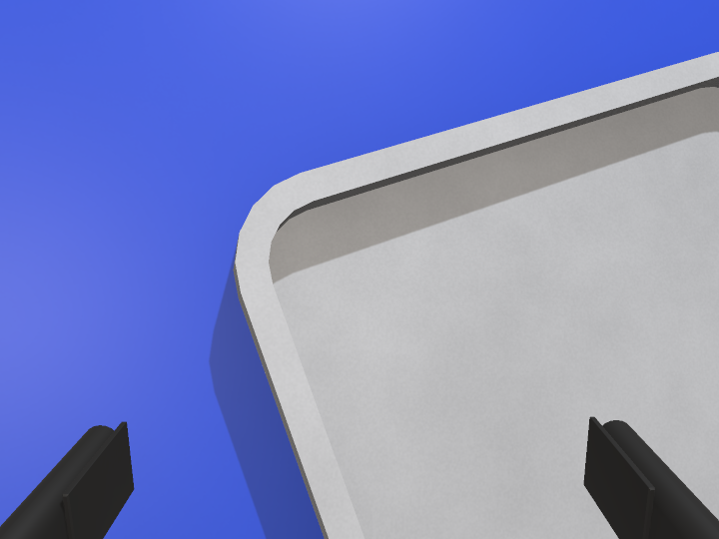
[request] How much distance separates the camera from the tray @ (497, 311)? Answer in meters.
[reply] I'd estimate 0.153m.
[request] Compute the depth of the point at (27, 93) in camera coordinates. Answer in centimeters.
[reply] About 13.5cm.
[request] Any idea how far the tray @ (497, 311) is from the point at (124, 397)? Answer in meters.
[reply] It comes to 0.095m.
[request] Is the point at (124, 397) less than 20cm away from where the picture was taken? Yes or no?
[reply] yes
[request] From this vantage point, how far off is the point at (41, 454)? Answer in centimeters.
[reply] The depth is 12.4cm.
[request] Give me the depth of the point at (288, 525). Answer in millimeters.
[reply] 135mm, roughly.
